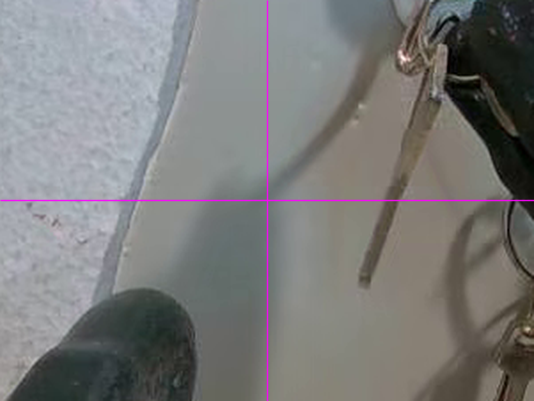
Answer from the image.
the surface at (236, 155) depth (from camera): 17.5 cm
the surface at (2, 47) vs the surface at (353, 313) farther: The surface at (353, 313)
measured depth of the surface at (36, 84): 16.3 cm
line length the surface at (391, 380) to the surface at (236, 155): 7.9 cm
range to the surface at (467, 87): 15.1 cm
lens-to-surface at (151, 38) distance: 16.6 cm
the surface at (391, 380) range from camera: 19.9 cm
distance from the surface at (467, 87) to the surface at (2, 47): 9.7 cm
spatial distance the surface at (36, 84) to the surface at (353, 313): 9.5 cm
